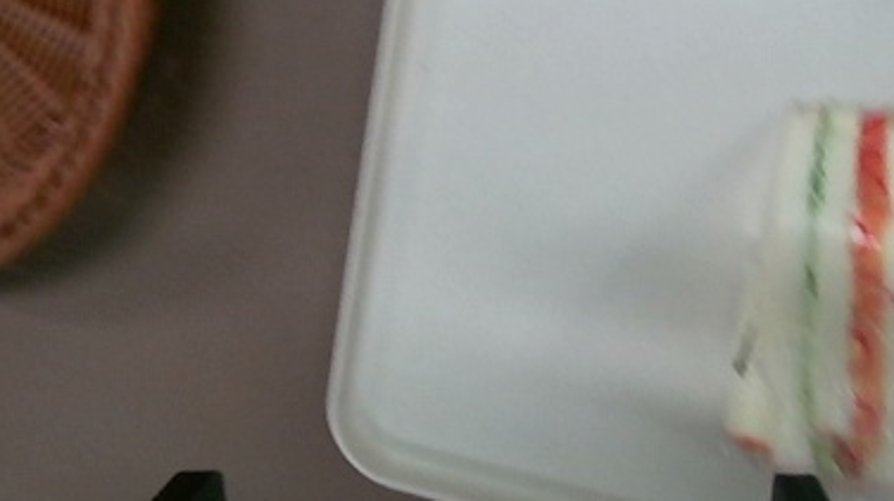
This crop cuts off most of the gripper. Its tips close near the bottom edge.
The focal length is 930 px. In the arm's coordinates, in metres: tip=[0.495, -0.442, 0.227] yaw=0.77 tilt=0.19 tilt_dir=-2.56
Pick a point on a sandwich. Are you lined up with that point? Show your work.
Sandwich: at (833, 297)
Going straight down, the gripper lands at: (641, 246)
Error right in the picture: about 0.077 m
Error up in the picture: about -0.018 m
Picture right, in the arm's axes = (cos(yaw), sin(yaw)) = (cos(0.77), sin(0.77)) = (0.718, 0.696)
Picture up, in the arm's axes = (-sin(yaw), cos(yaw)) = (-0.696, 0.718)
Move = error right * picture right + error up * picture up = 0.077 * (0.718, 0.696) + (-0.018) * (-0.696, 0.718) = (0.068, 0.041) m
New position = tip + move = (0.495, -0.442) + (0.068, 0.041) = (0.563, -0.401) m
Distance to move = sqrt(0.068^2 + 0.041^2) = 0.079 m
Lined up (within 0.02 m)? 0.079 >= 0.02, so no
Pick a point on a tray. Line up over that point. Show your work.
Tray: at (569, 84)
Going straight down, the gripper lands at: (641, 246)
Error right in the picture: about -0.029 m
Error up in the picture: about 0.066 m
Picture right, in the arm's axes = (cos(yaw), sin(yaw)) = (cos(0.77), sin(0.77)) = (0.718, 0.696)
Picture up, in the arm's axes = (-sin(yaw), cos(yaw)) = (-0.696, 0.718)
Move = error right * picture right + error up * picture up = -0.029 * (0.718, 0.696) + 0.066 * (-0.696, 0.718) = (-0.067, 0.027) m
New position = tip + move = (0.495, -0.442) + (-0.067, 0.027) = (0.428, -0.415) m
Distance to move = sqrt((-0.067)^2 + 0.027^2) = 0.072 m
Lined up to begin with (within 0.02 m)? 0.072 >= 0.02, so no
